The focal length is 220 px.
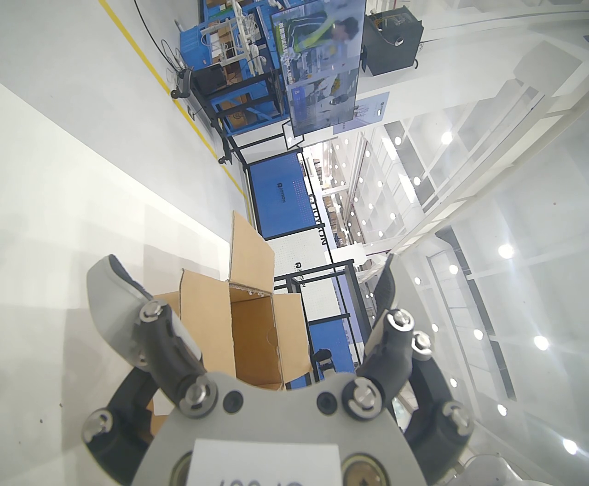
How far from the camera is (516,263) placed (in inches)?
146.71

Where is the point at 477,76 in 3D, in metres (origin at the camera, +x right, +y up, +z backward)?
(2.921, 2.533, -2.974)

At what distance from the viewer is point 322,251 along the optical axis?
336.8 cm

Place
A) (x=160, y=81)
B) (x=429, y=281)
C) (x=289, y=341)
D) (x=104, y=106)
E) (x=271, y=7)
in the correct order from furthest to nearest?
(x=429, y=281), (x=271, y=7), (x=160, y=81), (x=104, y=106), (x=289, y=341)

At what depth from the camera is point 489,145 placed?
3.669 meters

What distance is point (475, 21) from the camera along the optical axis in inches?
104.25

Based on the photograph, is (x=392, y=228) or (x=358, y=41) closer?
(x=358, y=41)

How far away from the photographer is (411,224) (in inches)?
200.38

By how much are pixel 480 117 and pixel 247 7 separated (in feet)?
14.078

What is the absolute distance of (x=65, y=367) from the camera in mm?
225

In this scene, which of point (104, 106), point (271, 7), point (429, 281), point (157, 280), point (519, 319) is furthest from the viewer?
point (429, 281)

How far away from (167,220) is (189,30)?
10.907 feet

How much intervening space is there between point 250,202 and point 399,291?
3873mm

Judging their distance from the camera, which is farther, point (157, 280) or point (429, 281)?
point (429, 281)

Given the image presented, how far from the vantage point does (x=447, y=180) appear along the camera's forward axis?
4284 mm

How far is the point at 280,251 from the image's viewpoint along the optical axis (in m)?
3.500

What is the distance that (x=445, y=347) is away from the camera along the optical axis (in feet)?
16.027

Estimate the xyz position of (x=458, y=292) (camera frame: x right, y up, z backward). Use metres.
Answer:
(3.938, -1.013, -4.741)

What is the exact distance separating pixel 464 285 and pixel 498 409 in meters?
2.703

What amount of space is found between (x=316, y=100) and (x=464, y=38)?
2655mm

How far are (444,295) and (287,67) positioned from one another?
18.347ft

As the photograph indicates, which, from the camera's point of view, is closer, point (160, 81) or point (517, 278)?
point (160, 81)

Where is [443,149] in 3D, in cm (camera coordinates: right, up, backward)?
(327.3, 196.7, -428.3)
